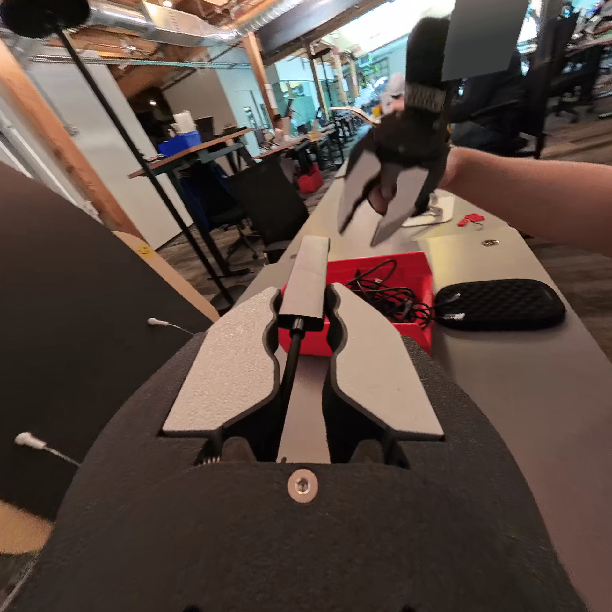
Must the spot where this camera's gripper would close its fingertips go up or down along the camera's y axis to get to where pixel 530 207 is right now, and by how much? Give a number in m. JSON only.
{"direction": "up", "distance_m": 0.116}

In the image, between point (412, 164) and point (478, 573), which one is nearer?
point (478, 573)

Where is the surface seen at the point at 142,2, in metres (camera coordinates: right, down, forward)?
(-2.076, -3.854, 3.263)

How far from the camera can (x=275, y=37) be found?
16.382 ft

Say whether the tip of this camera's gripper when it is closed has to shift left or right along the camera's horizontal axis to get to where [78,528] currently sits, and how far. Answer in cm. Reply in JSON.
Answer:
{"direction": "left", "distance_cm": 4.0}

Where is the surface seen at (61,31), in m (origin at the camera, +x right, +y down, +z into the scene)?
(-1.257, -1.414, 1.321)

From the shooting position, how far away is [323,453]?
366 millimetres

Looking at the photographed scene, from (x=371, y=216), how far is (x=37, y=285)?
1055mm

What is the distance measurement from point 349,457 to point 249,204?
1400 mm

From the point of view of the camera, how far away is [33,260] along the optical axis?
0.32 m

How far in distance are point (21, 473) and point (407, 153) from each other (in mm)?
493

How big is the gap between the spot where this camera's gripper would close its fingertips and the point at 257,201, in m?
1.49

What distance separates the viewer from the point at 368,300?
531 mm

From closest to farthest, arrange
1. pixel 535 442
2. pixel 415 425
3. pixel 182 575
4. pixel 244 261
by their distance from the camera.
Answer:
pixel 182 575, pixel 415 425, pixel 535 442, pixel 244 261

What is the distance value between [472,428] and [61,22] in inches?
93.05

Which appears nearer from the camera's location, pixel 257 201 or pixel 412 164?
pixel 412 164

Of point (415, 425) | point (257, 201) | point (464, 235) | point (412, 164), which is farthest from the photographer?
point (257, 201)

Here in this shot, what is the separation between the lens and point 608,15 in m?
3.04

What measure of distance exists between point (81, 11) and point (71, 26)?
0.12 meters

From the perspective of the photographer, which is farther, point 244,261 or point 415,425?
point 244,261

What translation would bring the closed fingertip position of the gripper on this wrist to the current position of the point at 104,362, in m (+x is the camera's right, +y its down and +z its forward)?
(-0.253, 0.079, 0.179)

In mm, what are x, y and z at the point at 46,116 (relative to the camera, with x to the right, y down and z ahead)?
(-2126, -1550, 2100)

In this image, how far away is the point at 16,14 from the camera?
47.16 inches

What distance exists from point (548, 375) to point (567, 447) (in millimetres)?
99

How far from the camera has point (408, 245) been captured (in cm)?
75.3

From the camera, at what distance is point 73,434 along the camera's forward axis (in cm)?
27.9

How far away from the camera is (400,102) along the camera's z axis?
9.677 feet
